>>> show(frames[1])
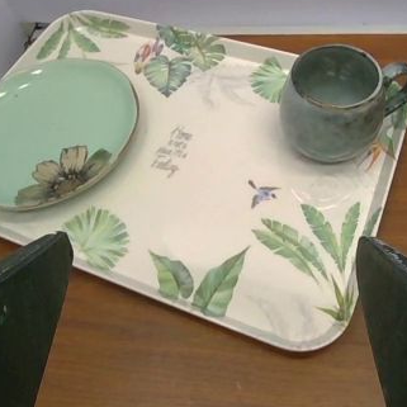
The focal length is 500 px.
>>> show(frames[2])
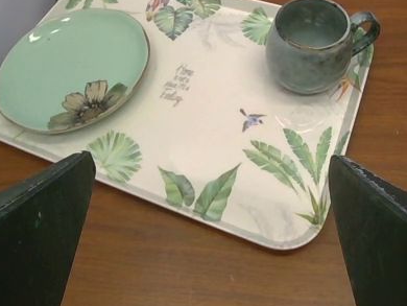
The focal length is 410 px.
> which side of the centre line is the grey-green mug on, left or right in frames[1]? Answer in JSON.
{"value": "right"}
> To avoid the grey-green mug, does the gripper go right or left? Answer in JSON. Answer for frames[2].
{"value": "left"}
